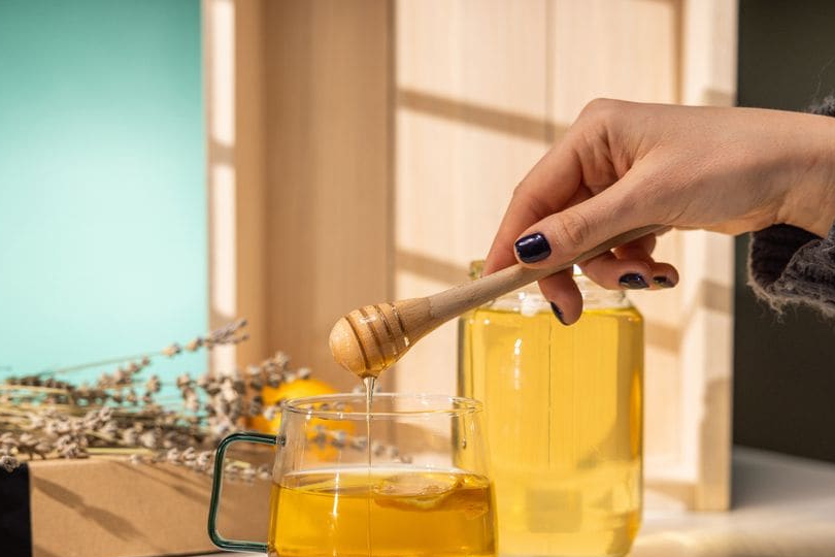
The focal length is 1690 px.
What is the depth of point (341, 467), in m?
0.679
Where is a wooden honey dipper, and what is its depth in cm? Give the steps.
Pixel: (423, 317)
Endpoints: (334, 352), (657, 225)
Span in the image = √((657 - 334)² + (352 - 225)²) = 347 px
Physical span ≈ 14.1 cm
Depth = focal length · physical span / span in the image = 1690 · 14.1 / 347 = 68.7 cm
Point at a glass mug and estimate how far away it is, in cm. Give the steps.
Pixel: (375, 502)
Endpoints: (214, 476), (495, 526)
Span in the image = √((495 - 214)² + (526 - 476)²) = 285 px
Physical span ≈ 11.4 cm
Depth = focal length · physical span / span in the image = 1690 · 11.4 / 285 = 67.6 cm
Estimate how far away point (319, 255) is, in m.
1.026
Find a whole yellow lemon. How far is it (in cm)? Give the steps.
Pixel: (288, 395)
Endpoints: (251, 423), (320, 381)
Span in the image = √((320 - 251)² + (423 - 381)²) = 81 px
Physical span ≈ 4.6 cm
Depth = focal length · physical span / span in the image = 1690 · 4.6 / 81 = 96.0 cm
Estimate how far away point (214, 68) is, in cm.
96.9
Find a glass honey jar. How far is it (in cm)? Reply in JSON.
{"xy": [560, 423], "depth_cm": 76.2}
